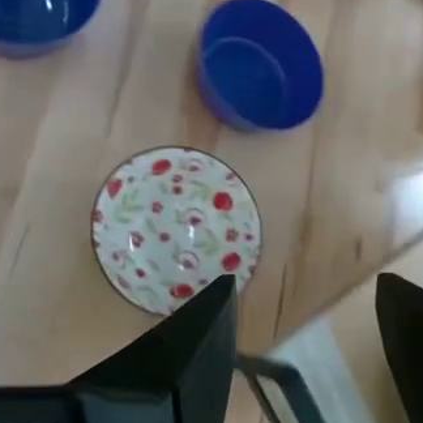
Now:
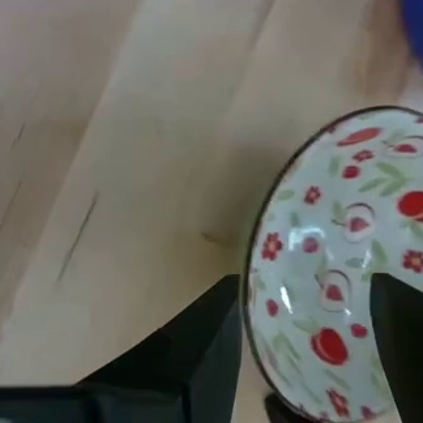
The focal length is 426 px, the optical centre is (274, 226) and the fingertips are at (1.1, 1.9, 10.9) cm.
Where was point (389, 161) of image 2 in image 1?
[193, 178]
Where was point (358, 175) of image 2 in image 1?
[182, 191]
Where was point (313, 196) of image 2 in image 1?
[158, 208]
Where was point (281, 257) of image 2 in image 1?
[144, 245]
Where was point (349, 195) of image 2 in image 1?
[183, 204]
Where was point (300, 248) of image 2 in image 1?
[158, 239]
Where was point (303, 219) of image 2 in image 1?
[156, 223]
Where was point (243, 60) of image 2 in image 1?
[105, 141]
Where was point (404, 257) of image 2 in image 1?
[226, 234]
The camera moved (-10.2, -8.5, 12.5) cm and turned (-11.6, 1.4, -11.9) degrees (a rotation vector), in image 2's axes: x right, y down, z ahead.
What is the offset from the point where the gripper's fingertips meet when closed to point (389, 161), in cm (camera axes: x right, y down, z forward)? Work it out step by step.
Same point in image 1: (193, 178)
Lens distortion: small
With the camera's turn undone = (193, 178) rotated by (11.6, -1.4, 11.9) degrees = (200, 69)
Disparity in x = 200 − 389 = -189 px
Pixels from centre = 200 − 274 = -74 px
Depth = (focal length × move right − pixels from centre × move ahead) ÷ disparity = (426 × (-10.2) − (-74) × 12.5) ÷ (-189) = (-4345.2 − (-925)) ÷ (-189) = -3420.2 ÷ (-189) = 18.1 cm
Right of the camera = (x − centre x) × depth ÷ focal length = (389 − 274) × 18.1 ÷ 426 = 4.9 cm
Down from the camera = (y − centre y) × depth ÷ focal length = (161 − 226) × 18.1 ÷ 426 = -2.8 cm
From the fingertips = (right, down, depth) − fingertips = (4.9, -2.8, 18.1) − (1.1, 1.9, 10.9) = (3.8, -4.7, 7.2) cm
Between the fingers? no
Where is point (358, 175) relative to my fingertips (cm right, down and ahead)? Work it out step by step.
Same point in image 1: (182, 191)
Lens distortion: small
With the camera's turn undone = (182, 191) rotated by (11.6, -1.4, 11.9) degrees = (186, 81)
Disparity in x = 186 − 358 = -172 px
Pixels from centre = 186 − 274 = -88 px
Depth = (focal length × move right − pixels from centre × move ahead) ÷ disparity = (426 × (-10.2) − (-88) × 12.5) ÷ (-172) = (-4345.2 − (-1100)) ÷ (-172) = -3245.2 ÷ (-172) = 18.9 cm
Right of the camera = (x − centre x) × depth ÷ focal length = (358 − 274) × 18.9 ÷ 426 = 3.7 cm
Down from the camera = (y − centre y) × depth ÷ focal length = (175 − 226) × 18.9 ÷ 426 = -2.3 cm
From the fingertips = (right, down, depth) − fingertips = (3.7, -2.3, 18.9) − (1.1, 1.9, 10.9) = (2.6, -4.2, 8.0) cm
Between the fingers? no
